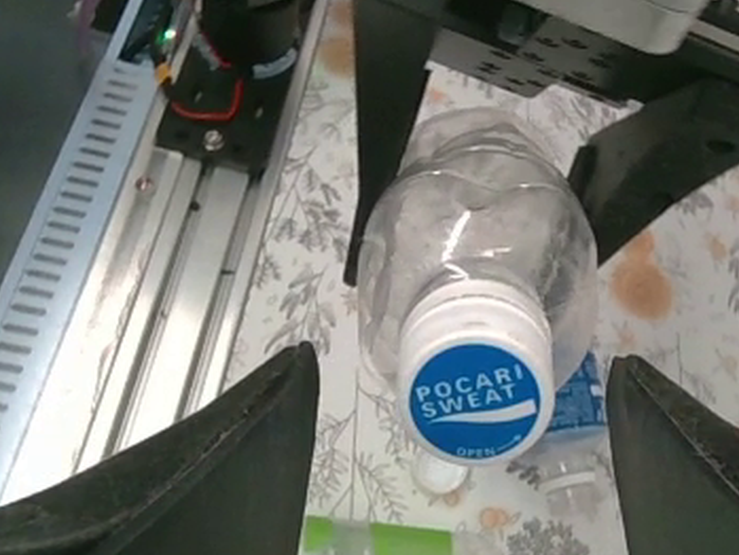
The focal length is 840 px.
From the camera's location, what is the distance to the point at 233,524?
101 millimetres

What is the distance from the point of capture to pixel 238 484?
10.2cm

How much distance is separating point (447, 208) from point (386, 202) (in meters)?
0.019

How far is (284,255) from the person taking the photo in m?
0.525

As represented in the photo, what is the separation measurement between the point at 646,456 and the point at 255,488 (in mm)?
53

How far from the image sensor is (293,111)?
0.576 metres

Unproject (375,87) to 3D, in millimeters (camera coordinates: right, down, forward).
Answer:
(2, -49, 217)

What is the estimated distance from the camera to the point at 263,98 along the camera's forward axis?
0.563 meters

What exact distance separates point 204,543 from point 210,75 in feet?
1.654

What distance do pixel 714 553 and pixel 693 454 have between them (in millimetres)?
14

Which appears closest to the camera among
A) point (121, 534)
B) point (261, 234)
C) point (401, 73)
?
point (121, 534)

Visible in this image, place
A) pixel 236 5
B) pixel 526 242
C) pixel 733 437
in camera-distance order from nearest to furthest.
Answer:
pixel 733 437 → pixel 526 242 → pixel 236 5

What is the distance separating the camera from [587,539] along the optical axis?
0.475 m

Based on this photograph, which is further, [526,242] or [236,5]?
[236,5]

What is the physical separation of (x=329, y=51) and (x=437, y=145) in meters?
0.396

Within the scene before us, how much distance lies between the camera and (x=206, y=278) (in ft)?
1.676

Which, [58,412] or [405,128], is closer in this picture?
[405,128]

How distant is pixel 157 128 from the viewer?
55.0 cm

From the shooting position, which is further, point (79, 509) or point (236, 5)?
point (236, 5)

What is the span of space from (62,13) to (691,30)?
1.620 ft

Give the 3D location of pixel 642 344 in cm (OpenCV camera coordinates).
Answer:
(18.2, 4.5, 53.9)

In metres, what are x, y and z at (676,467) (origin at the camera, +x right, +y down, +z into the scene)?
(0.037, 0.023, 0.096)

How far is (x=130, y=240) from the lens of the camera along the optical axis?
1.684ft
